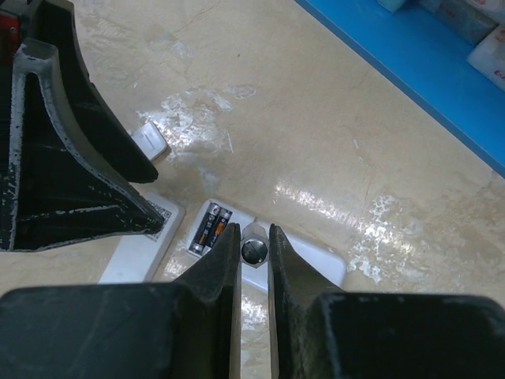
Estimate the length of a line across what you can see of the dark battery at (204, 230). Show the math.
Actual size ≈ 4.5 cm
Edge pixels: (196, 252), (215, 203)
Size in the image = √((215 - 196)² + (252 - 203)²) = 53 px
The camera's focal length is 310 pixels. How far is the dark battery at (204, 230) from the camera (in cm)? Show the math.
Distance = focal length · actual size / size in the image = 310 · 4.5 / 53 = 26.3 cm
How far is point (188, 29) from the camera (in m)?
0.31
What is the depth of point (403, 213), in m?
0.27
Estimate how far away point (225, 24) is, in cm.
30.4
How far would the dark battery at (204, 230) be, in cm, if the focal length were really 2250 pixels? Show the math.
Distance = focal length · actual size / size in the image = 2250 · 4.5 / 53 = 191.0 cm
